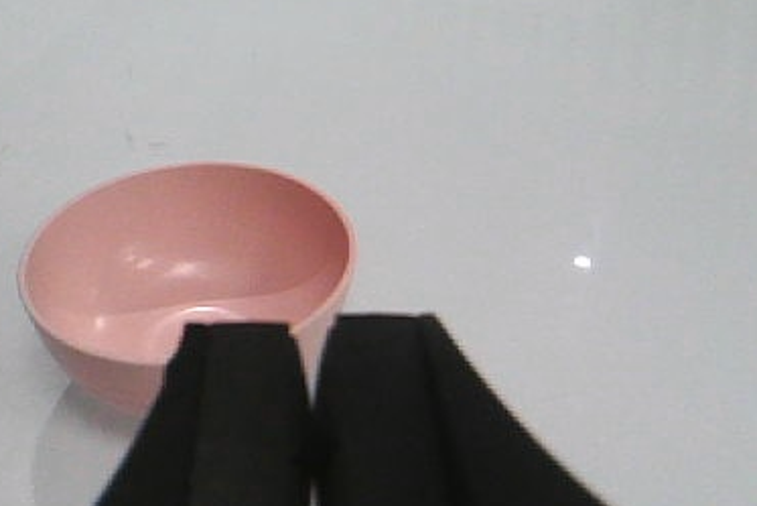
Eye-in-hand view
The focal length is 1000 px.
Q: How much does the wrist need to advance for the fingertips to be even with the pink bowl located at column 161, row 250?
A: About 12.1 inches, forward only.
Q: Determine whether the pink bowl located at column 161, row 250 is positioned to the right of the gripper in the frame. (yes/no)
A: no
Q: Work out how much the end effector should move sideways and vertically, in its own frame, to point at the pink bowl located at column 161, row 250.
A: It's 2.5 inches to the left and 5.7 inches down.
